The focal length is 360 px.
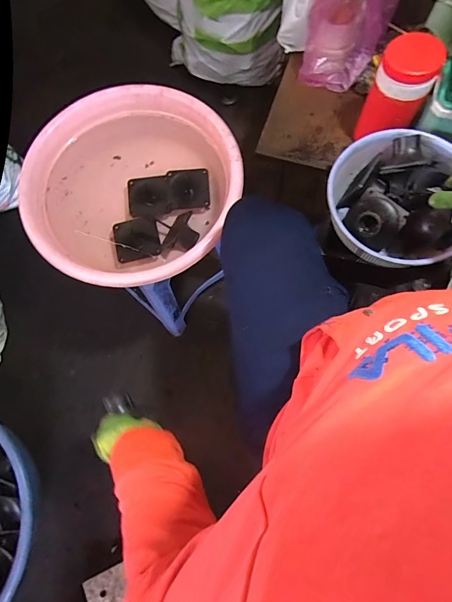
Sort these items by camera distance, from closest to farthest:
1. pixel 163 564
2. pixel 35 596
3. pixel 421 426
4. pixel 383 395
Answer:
pixel 421 426, pixel 383 395, pixel 163 564, pixel 35 596

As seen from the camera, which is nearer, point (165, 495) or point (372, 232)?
point (165, 495)

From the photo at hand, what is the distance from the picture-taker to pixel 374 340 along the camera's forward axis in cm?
21.8

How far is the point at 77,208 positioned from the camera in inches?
30.05

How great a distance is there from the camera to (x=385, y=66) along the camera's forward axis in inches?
24.81

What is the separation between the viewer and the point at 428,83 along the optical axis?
633 mm

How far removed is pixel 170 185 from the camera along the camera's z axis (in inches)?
30.23

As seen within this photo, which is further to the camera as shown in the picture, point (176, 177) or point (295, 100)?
point (295, 100)

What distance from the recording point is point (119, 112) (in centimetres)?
75.6

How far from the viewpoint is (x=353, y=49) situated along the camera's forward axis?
0.817 metres

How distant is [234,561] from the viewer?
14.8 cm

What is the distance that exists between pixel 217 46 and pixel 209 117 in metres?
0.659

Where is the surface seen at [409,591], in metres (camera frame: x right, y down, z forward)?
(0.046, 0.073, 0.089)

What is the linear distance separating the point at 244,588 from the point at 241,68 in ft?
4.804

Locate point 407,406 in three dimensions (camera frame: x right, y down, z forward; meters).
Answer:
(0.078, 0.045, 0.153)

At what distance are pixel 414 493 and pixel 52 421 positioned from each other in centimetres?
118.3

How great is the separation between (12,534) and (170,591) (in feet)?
3.180

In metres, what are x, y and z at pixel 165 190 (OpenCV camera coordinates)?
(-0.130, -0.239, 0.768)

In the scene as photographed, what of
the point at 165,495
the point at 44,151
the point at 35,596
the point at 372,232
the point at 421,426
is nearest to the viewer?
the point at 421,426

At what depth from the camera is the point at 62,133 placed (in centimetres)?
72.7

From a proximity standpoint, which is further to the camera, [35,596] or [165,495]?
[35,596]

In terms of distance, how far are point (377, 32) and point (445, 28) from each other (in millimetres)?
156

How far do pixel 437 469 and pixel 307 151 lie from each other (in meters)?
0.829
